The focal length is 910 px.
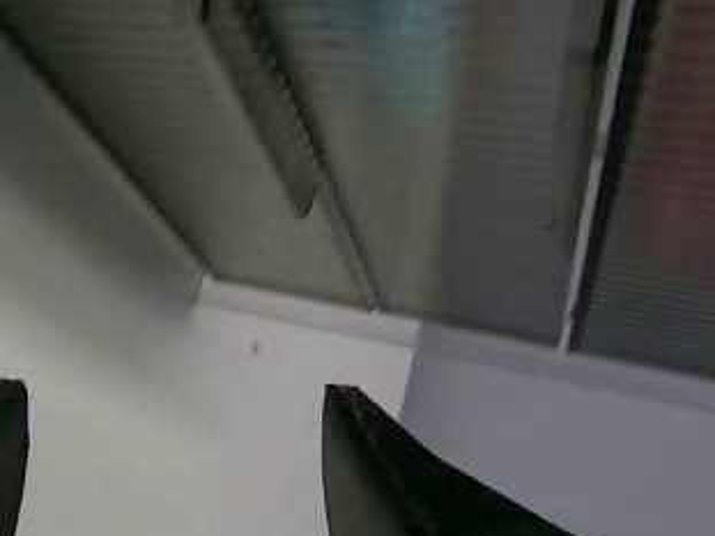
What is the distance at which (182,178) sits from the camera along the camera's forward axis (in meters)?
0.209

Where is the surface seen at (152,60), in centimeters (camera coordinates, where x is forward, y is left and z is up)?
(15.7, 3.6, 3.7)

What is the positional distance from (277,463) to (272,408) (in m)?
0.036

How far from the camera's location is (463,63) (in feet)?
0.469

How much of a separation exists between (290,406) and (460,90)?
0.924 feet

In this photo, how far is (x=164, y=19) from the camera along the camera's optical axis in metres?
0.144

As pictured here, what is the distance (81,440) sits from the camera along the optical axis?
0.736ft

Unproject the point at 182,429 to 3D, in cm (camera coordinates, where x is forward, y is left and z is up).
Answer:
(29.0, 5.7, -5.3)

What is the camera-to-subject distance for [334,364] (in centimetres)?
48.0

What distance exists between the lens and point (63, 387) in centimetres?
21.1

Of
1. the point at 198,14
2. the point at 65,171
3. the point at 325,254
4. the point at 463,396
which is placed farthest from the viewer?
the point at 463,396

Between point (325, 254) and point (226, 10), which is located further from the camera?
point (325, 254)

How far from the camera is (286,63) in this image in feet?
0.490

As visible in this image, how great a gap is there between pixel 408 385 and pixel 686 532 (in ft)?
0.754

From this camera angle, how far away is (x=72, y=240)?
0.670 feet

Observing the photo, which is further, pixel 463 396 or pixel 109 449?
pixel 463 396

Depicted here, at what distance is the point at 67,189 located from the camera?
0.198m

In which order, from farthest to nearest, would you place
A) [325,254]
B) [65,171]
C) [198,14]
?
[325,254] → [65,171] → [198,14]

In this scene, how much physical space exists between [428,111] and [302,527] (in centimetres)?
35.6

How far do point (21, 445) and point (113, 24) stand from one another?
2.81 inches

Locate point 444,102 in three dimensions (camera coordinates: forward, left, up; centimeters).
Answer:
(15.3, -1.4, 2.7)

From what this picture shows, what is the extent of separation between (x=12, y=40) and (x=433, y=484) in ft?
0.382

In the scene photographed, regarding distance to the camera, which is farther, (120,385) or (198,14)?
(120,385)
